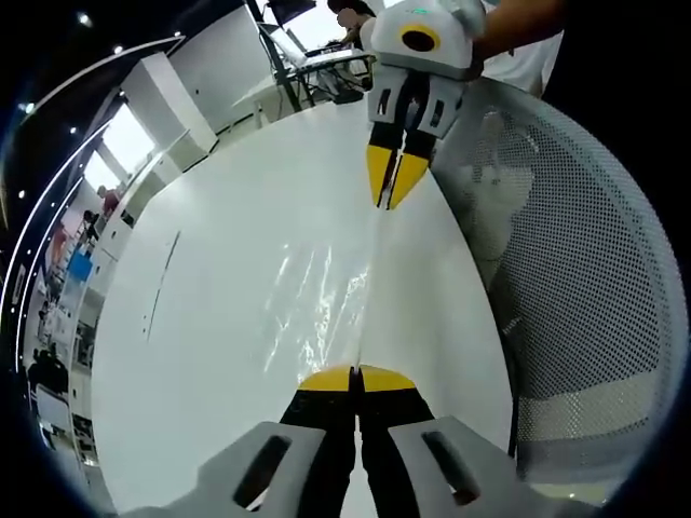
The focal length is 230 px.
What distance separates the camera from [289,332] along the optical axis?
24.6 cm

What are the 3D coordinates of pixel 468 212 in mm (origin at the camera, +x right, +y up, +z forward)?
(152, 60, 265)

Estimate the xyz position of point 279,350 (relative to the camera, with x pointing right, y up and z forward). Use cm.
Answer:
(-8.2, -10.5, 23.8)

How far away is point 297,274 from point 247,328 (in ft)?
0.321

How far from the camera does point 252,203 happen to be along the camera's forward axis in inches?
16.27

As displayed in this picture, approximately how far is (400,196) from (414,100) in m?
0.099

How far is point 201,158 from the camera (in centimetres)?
301.5

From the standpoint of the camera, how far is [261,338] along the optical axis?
0.252 m

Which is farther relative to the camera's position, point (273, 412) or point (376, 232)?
point (376, 232)

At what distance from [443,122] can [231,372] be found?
1.152 ft

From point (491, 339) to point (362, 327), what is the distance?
0.437 ft

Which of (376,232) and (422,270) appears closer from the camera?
(422,270)

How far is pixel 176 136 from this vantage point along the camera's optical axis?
2551mm

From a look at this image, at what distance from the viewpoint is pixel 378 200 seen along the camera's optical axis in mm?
186

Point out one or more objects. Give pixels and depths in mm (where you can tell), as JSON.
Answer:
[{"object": "clear plastic zip bag", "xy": [324, 291]}, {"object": "white table", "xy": [216, 324], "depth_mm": 282}, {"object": "white mesh chair", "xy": [584, 270]}]

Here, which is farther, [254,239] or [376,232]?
[254,239]

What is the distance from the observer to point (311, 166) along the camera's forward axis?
419mm

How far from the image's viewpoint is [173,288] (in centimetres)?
36.1
